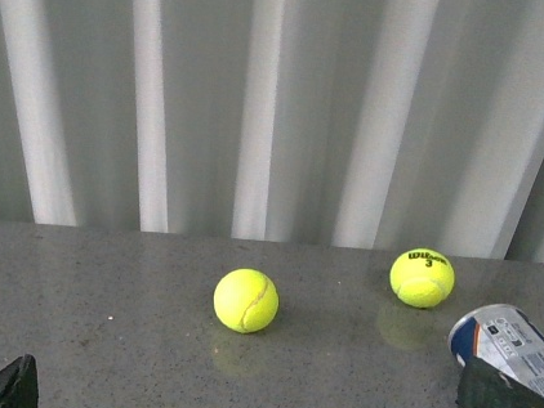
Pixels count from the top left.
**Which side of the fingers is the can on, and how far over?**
Right: 0.236 metres

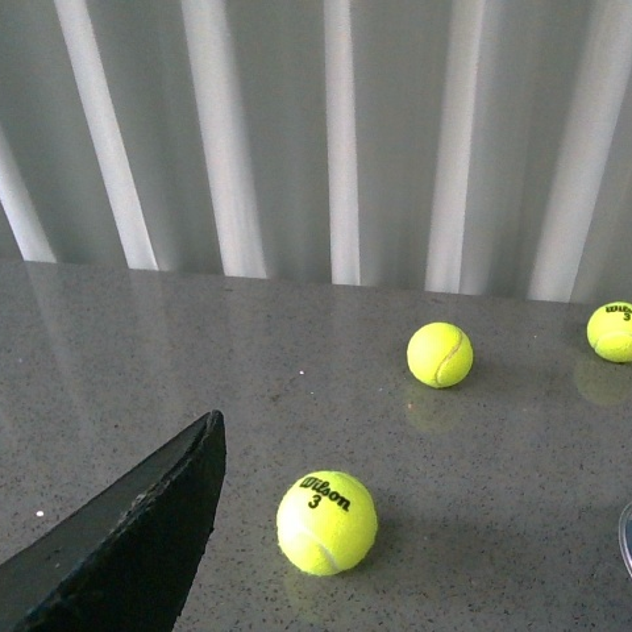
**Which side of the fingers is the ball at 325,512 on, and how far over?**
Left: 0.048 metres

